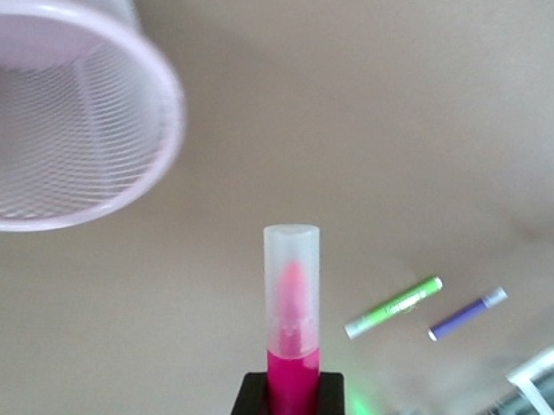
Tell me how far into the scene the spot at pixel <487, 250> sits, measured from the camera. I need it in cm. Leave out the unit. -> 62.4
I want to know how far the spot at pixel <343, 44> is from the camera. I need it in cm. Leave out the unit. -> 30.4
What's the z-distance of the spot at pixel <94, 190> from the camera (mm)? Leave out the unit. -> 203
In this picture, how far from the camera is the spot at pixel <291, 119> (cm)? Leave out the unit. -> 33.6
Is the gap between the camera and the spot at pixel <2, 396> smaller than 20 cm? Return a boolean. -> false
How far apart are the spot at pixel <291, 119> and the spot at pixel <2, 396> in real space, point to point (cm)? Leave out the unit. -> 35.5
